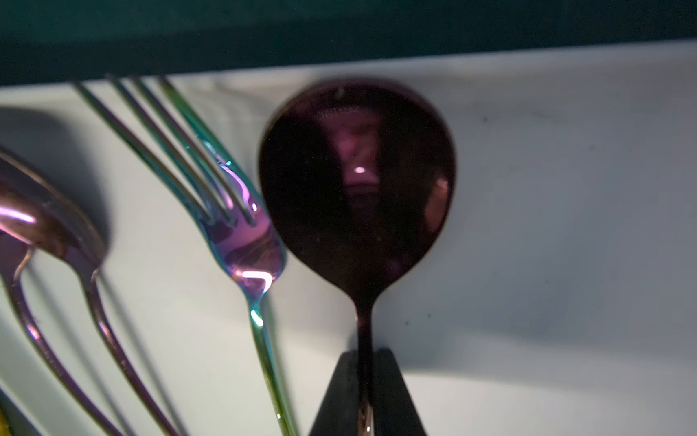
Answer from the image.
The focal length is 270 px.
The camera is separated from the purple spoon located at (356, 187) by 6.5 centimetres.
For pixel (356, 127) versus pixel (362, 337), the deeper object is pixel (362, 337).
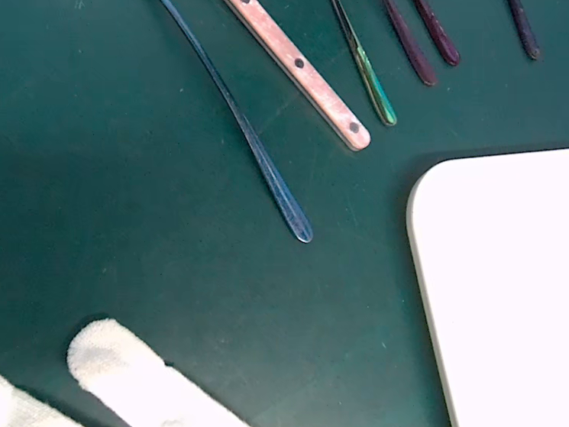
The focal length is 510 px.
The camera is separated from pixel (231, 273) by 25.7 centimetres.
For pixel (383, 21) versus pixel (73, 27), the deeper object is pixel (383, 21).
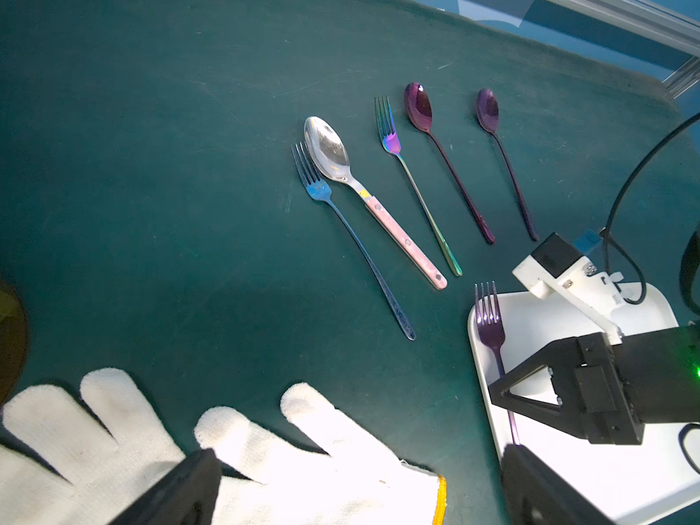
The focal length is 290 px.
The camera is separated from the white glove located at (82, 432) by 19.1 centimetres.
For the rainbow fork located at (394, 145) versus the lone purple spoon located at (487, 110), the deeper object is the lone purple spoon.
